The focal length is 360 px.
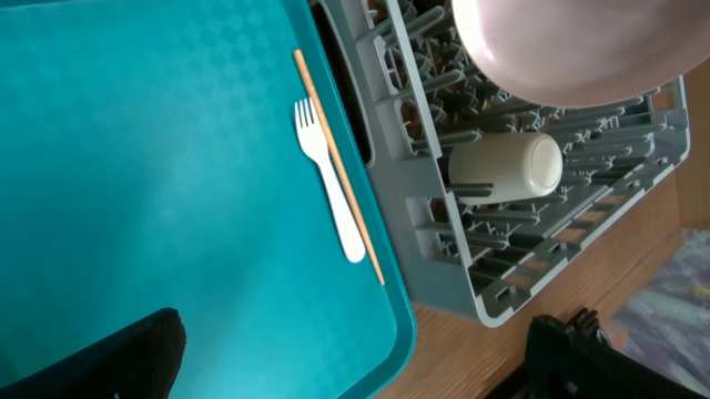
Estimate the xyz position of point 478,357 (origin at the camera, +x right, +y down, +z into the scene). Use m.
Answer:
(0.156, 0.199, 0.455)

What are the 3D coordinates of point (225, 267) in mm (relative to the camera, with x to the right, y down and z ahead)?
(-106, 55, 295)

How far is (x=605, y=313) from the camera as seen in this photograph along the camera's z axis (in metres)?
0.617

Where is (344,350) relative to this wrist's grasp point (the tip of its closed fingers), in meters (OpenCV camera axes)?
(-0.010, 0.114, 0.259)

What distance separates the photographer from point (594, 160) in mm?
490

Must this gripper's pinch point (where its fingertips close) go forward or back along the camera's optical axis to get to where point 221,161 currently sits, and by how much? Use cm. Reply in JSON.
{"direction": "forward", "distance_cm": 19.5}

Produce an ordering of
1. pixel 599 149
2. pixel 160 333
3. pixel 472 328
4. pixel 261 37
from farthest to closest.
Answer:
pixel 599 149, pixel 472 328, pixel 261 37, pixel 160 333

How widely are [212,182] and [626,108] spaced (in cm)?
61.1

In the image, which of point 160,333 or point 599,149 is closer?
point 160,333

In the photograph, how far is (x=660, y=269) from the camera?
726 mm

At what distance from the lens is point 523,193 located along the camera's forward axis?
1.068 ft

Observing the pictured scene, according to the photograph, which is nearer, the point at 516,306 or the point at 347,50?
the point at 347,50

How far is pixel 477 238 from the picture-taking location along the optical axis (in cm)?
35.7

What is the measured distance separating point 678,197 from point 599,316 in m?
0.372

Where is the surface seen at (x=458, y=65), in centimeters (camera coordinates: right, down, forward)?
(11.4, -14.9, 39.7)

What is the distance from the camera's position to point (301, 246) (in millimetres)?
327

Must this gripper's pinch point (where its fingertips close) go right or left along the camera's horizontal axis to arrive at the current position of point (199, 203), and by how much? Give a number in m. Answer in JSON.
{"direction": "left", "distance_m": 0.122}

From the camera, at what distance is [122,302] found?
259 mm

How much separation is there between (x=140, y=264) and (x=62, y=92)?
0.128m

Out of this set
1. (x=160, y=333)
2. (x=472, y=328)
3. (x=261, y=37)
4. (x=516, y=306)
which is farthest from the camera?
(x=472, y=328)

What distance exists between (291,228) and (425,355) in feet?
0.725

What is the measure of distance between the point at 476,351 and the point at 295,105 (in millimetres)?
368

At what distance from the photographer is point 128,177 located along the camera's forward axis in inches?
10.17

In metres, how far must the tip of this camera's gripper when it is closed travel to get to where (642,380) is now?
0.061

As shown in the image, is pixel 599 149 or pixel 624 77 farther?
pixel 599 149

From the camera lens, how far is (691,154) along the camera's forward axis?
0.713m

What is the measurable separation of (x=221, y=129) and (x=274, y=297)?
150mm
